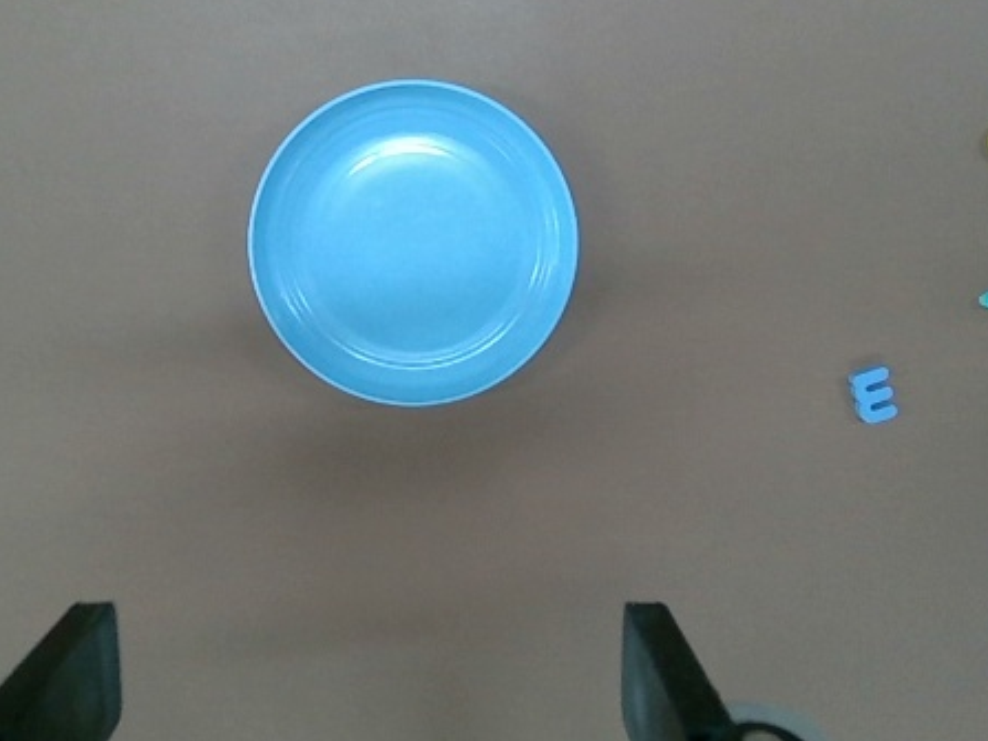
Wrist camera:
Prompt: What would it take, sideways and vertically, for the arm to point at the blue plate seen at (412, 231), in centimeters? Just the number. Use signs: + is right and down.
Response: 0.1, -7.0

Prompt: How far does the TCP still need to travel forward to reach the level of the blue plate seen at (412, 231), in centimeters? Just the number.
Response: 37.6

